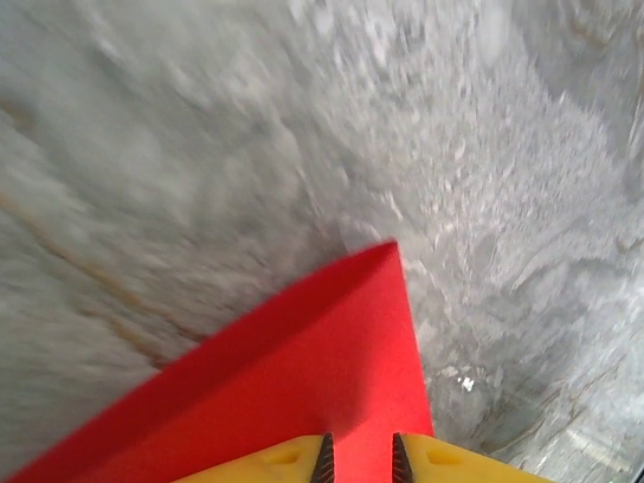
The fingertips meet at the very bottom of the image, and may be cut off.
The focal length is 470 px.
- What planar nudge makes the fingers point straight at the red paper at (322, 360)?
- Left by 0.8 cm / up by 1.7 cm
